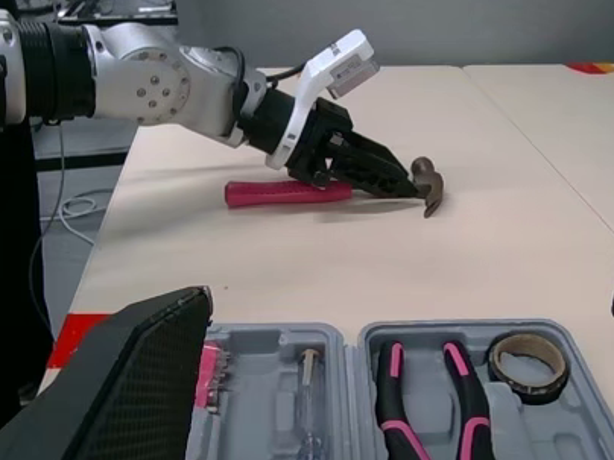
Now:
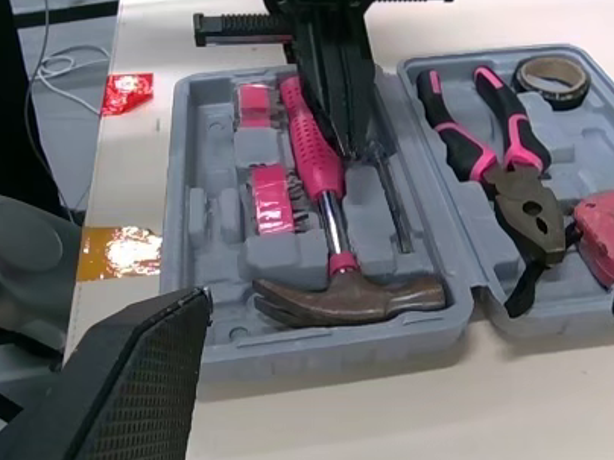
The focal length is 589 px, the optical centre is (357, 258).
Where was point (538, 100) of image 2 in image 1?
[506, 394]
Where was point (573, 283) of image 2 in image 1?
out of view
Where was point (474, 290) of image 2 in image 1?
out of view
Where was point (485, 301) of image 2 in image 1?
out of view
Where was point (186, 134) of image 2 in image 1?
hidden
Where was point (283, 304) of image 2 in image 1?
out of view
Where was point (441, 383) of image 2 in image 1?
out of view
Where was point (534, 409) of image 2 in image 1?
out of view
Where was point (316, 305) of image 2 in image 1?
out of view
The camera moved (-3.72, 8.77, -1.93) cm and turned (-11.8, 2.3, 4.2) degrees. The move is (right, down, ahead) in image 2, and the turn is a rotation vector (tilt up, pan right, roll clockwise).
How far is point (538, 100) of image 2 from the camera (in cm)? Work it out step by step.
Match in image 1: (506, 394)
Lens distortion: small
With the camera's turn undone = (506, 394) rotated by (11.8, -2.3, -4.2) degrees = (483, 260)
Parallax in y = 260 - 100 = 160 px
Pixels from centre = 260 - 258 = 2 px
Depth = (focal length * move down - pixels from centre * move ahead) / parallax = (589 * 8.77 - 2 * (-1.93)) / 160 = (5165.53 - (-3.86)) / 160 = 5169.39 / 160 = 32.3 cm
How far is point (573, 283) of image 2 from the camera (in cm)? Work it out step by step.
Match in image 1: out of view, so can't triangulate
Depth by eye ~ 23.9 cm
